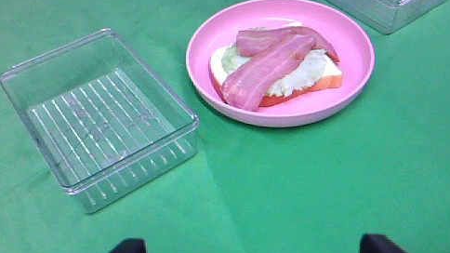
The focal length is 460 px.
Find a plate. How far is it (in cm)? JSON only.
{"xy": [263, 12], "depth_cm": 58.5}
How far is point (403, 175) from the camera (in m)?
0.44
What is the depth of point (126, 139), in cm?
47.9
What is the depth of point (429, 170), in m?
0.44
